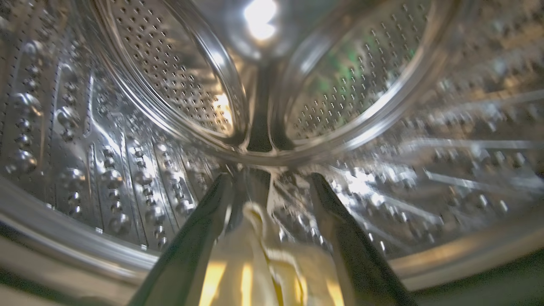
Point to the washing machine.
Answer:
(128, 149)

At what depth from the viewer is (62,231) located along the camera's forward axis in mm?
152

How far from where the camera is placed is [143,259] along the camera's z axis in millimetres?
174

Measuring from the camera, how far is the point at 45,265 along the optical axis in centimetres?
13.1

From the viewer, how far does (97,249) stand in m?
0.160

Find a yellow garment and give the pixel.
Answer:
(255, 259)

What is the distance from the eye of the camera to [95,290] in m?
0.139
